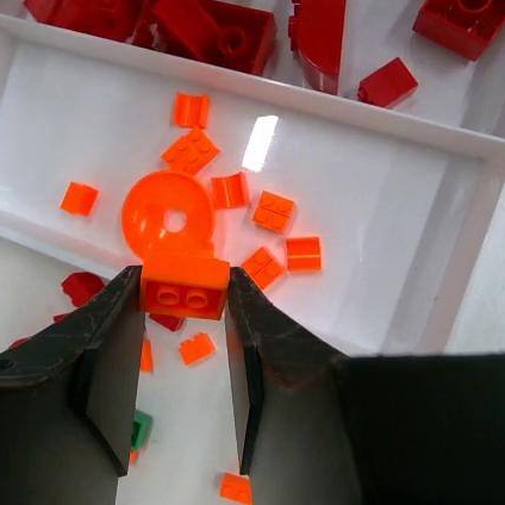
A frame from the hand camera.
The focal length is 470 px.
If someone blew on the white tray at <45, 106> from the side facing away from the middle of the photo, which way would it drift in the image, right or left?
Right.
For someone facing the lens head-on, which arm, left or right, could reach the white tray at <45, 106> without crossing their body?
Right.
